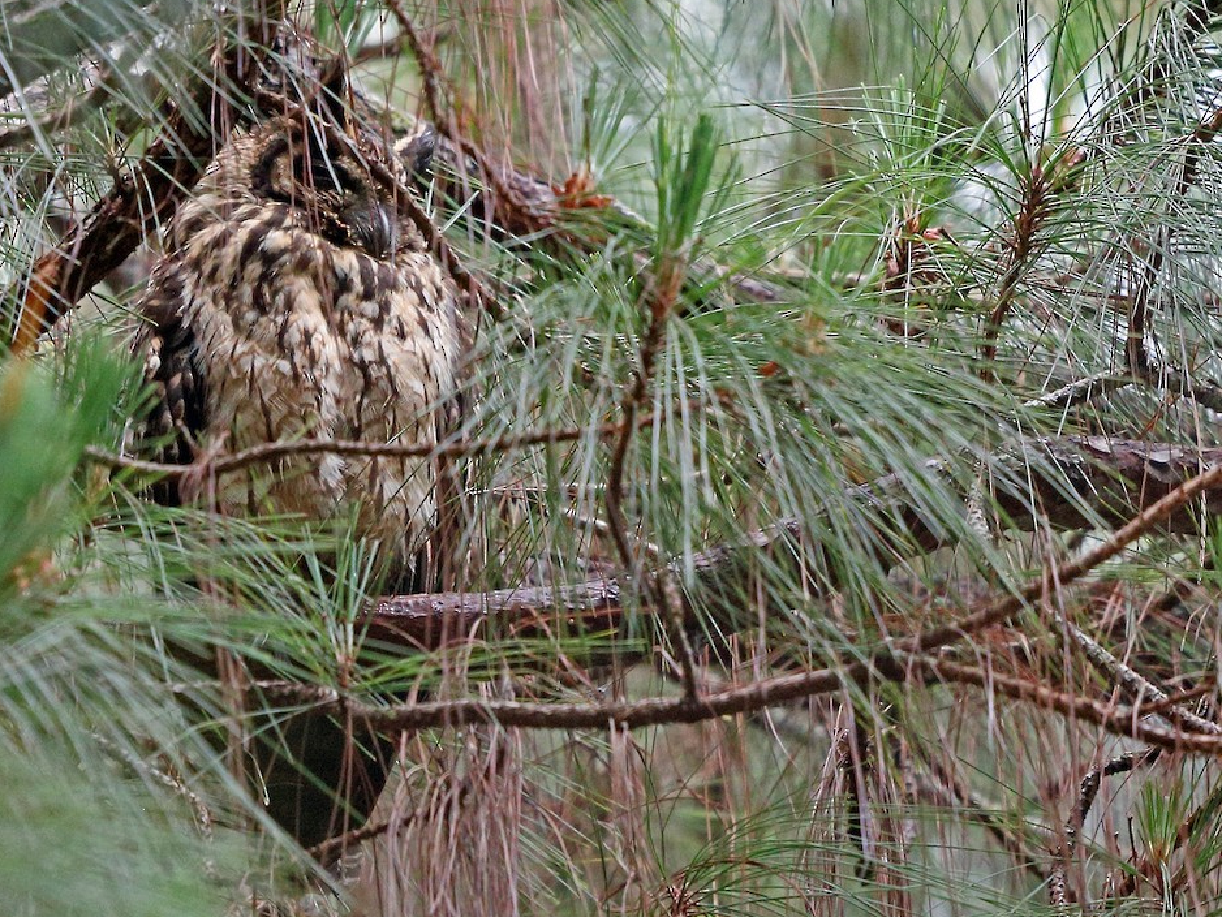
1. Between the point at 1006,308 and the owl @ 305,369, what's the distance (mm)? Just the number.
419
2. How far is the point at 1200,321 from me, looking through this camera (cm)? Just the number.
103.6
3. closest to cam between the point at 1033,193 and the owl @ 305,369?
point at 1033,193
